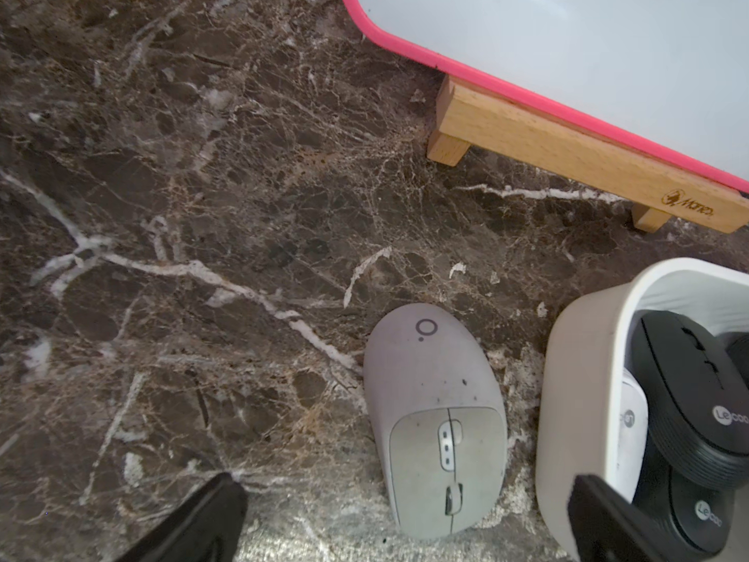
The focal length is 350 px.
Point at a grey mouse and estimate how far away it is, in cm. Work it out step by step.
Location: (438, 415)
Edges: (374, 433), (503, 402)
Apparent size = sqrt((503 - 374)**2 + (433 - 402)**2) = 133 px
Actual size ~ 6.2 cm
Depth = focal length * actual size / apparent size = 350 * 6.2 / 133 = 16.3 cm
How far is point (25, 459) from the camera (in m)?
0.14
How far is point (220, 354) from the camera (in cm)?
16.7
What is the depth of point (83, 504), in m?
0.15
